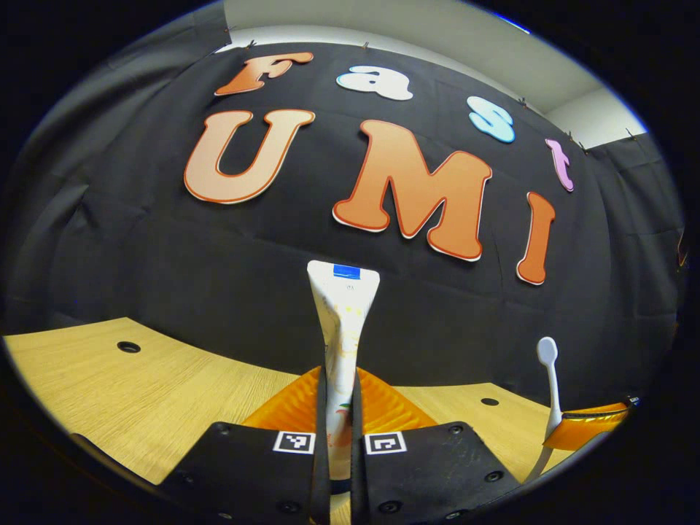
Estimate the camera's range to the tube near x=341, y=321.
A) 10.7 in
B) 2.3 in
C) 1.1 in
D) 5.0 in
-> D
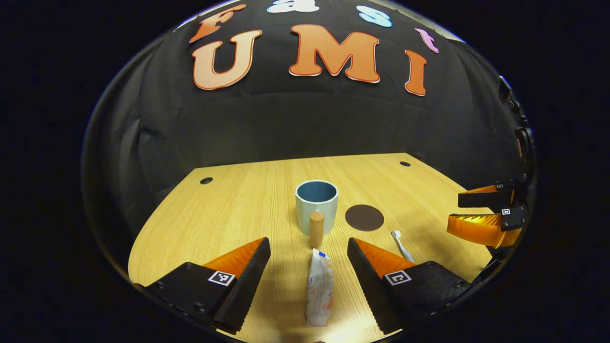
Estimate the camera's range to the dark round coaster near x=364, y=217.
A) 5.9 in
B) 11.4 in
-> B
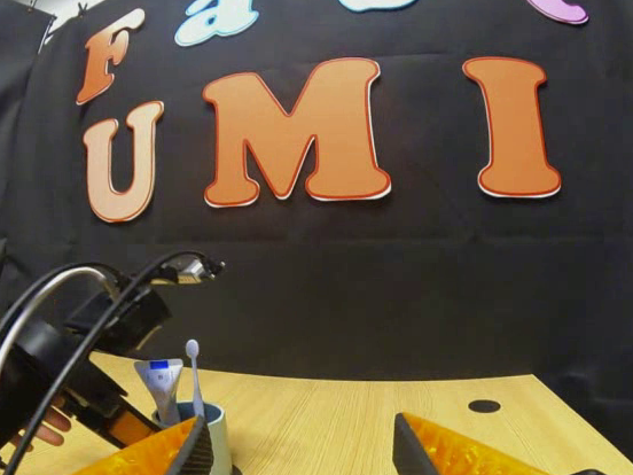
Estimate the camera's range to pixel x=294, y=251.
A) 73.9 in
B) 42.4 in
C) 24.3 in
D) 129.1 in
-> C
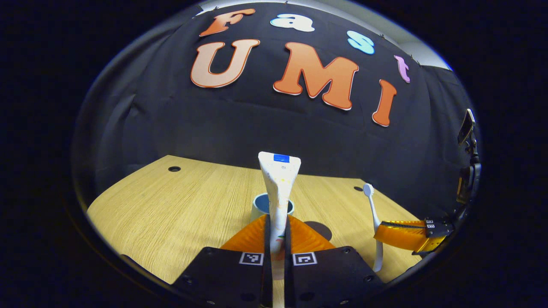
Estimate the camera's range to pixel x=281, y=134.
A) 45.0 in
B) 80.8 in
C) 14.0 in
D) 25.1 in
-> D
